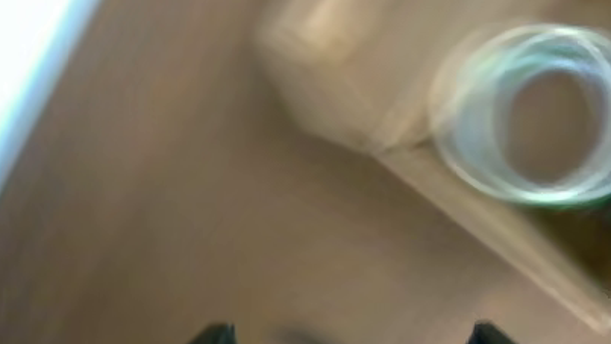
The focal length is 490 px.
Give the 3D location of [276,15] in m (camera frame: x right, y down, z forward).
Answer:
(-0.021, -0.119, 0.381)

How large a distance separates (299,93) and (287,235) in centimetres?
11.1

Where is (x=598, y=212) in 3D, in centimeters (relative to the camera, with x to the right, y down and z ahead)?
(18.6, 2.6, 29.3)

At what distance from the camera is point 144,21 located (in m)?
0.435

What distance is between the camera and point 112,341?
47.9 cm

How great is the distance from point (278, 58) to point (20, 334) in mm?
396

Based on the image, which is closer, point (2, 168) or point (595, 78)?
point (595, 78)

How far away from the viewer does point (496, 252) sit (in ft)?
1.061

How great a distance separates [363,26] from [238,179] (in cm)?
15.6

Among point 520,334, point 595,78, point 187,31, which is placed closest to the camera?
point 595,78

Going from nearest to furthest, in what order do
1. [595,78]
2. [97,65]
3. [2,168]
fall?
[595,78] → [97,65] → [2,168]

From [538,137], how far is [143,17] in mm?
334

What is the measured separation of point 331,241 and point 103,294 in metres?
0.238

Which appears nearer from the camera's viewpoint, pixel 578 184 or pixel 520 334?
pixel 578 184

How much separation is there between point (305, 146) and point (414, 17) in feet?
0.405

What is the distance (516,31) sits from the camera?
0.305 meters

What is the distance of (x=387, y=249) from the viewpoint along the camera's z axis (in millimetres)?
357

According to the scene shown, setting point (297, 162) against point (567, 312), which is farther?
point (297, 162)

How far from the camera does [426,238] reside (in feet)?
1.128

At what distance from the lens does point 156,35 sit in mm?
430

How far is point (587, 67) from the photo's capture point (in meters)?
0.289

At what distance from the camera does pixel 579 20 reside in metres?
0.290

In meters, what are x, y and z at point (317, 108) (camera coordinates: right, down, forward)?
(0.010, -0.048, 0.373)
